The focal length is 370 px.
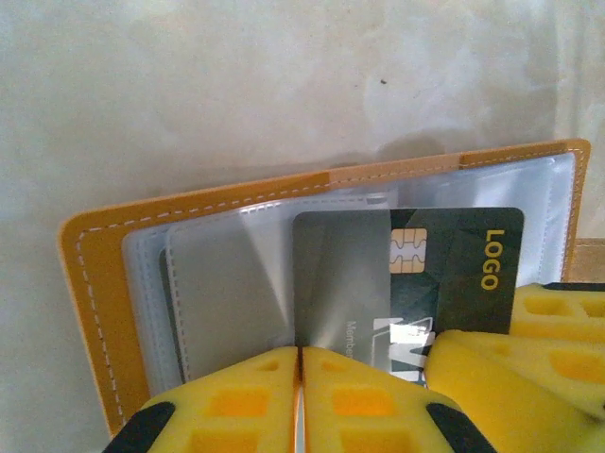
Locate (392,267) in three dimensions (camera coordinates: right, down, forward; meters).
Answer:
(0.023, 0.009, 0.088)

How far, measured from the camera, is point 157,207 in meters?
0.071

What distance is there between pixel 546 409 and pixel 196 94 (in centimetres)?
9.1

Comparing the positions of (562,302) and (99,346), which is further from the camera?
(562,302)

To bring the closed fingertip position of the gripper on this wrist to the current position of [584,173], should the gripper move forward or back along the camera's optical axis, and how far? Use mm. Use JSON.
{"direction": "forward", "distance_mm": 46}

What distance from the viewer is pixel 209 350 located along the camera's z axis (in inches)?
3.22

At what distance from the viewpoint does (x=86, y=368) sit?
0.079 meters

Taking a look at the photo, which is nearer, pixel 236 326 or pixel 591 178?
pixel 236 326

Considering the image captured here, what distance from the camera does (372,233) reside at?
86 millimetres

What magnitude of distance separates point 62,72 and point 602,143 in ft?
0.590

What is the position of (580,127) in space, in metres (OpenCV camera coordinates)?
(0.105, -0.038, 0.136)

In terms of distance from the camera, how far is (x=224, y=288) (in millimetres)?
80

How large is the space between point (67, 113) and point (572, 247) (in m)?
0.159

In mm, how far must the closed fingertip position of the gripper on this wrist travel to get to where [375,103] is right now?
70

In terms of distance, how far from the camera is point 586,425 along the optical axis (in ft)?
0.204

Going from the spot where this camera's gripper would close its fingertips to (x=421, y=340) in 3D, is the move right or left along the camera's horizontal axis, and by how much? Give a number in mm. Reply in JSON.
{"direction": "right", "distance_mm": 31}

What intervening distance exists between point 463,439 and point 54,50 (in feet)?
0.303

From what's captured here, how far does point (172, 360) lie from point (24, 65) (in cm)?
6.2

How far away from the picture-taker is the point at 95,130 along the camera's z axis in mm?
70

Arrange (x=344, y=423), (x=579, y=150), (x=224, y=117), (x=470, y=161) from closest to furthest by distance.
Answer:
(x=344, y=423) → (x=224, y=117) → (x=470, y=161) → (x=579, y=150)

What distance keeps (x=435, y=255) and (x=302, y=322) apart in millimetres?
35

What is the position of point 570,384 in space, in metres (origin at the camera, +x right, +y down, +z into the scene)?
(0.052, 0.029, 0.069)

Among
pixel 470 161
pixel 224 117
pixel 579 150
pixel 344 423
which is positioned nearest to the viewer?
pixel 344 423

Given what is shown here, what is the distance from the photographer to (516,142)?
0.122 meters

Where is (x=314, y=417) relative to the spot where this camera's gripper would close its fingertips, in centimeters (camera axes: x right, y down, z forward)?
(0.2, -0.4, -3.4)

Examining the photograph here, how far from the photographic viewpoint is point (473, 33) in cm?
10.4

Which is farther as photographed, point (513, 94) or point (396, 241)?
point (513, 94)
